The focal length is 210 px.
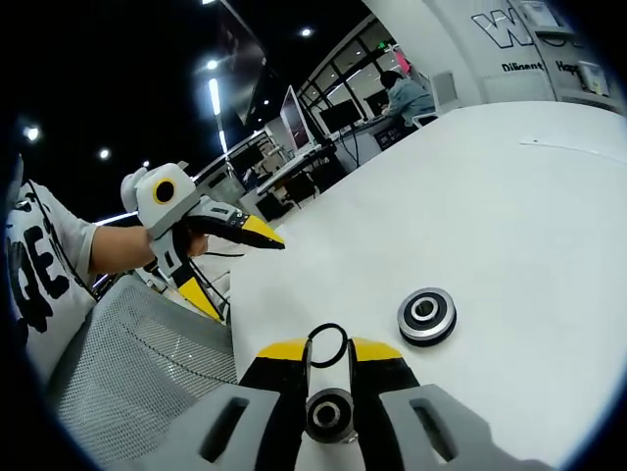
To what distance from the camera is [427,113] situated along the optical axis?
1.454m

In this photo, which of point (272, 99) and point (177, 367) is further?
point (272, 99)

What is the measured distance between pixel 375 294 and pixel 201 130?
15.422ft

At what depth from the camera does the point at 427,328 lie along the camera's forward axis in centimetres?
11.5

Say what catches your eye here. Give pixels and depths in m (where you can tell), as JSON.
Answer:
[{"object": "wheel", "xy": [329, 413], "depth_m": 0.096}, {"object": "ring", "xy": [325, 326]}]

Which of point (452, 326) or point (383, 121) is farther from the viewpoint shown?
point (383, 121)

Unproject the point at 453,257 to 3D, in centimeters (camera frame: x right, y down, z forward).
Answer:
(12.1, 1.5, 16.7)

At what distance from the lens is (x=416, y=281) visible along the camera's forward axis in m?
0.173

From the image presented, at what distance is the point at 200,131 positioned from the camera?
3.334 meters

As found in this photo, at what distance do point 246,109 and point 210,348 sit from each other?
0.892m

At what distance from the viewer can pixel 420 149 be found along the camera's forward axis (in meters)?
0.457

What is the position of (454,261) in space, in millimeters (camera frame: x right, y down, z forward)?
(119, 18, 162)

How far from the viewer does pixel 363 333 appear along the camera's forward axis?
0.526 feet

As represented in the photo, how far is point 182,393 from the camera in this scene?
5.62 inches

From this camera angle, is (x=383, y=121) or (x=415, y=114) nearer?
(x=415, y=114)

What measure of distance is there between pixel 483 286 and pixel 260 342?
235mm

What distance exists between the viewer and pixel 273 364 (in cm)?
7.5

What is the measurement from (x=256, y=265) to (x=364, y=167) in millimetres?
411
